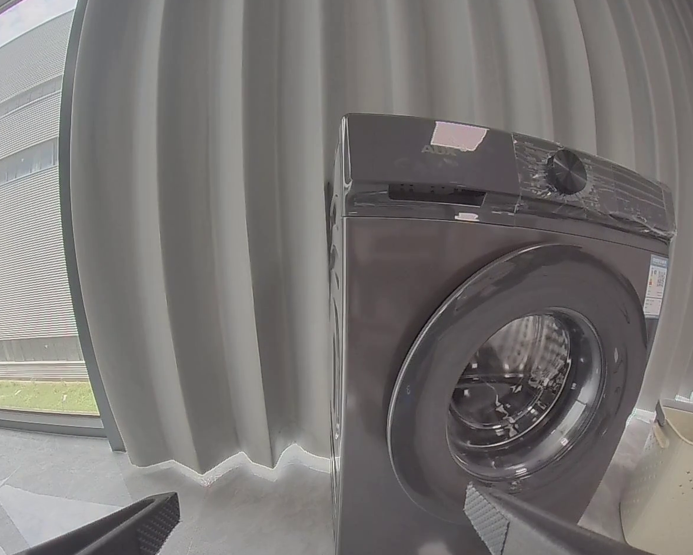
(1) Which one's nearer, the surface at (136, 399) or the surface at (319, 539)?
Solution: The surface at (319, 539)
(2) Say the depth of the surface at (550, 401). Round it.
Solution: Approx. 50 cm
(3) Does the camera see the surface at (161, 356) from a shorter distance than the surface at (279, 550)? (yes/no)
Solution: No
